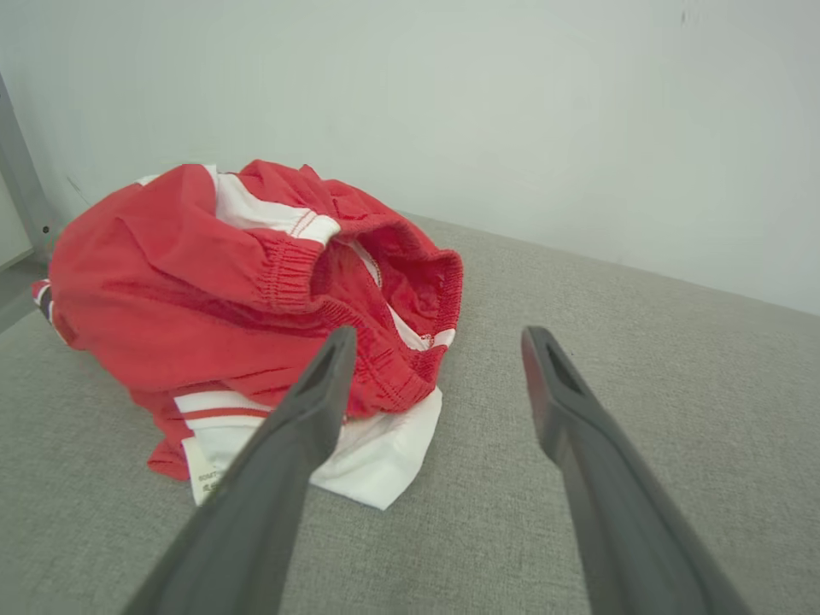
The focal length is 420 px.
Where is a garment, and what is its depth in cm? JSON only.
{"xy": [230, 281], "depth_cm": 16.7}
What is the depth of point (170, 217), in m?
0.18
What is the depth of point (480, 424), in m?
0.23
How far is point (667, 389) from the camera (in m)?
0.27
